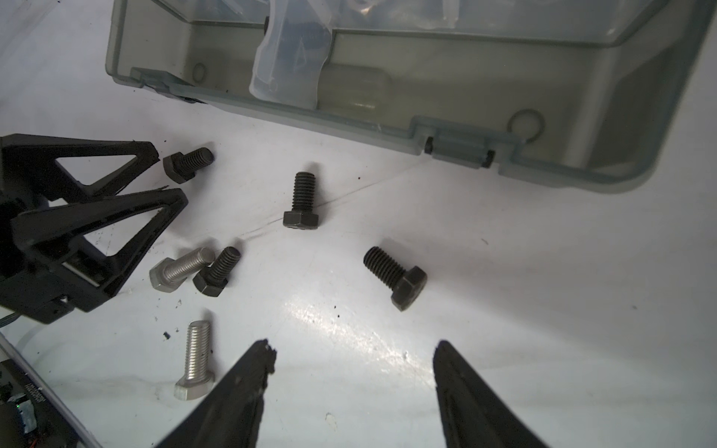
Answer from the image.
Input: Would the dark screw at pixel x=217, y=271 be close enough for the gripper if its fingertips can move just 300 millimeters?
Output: yes
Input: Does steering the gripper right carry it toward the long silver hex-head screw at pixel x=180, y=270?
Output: no
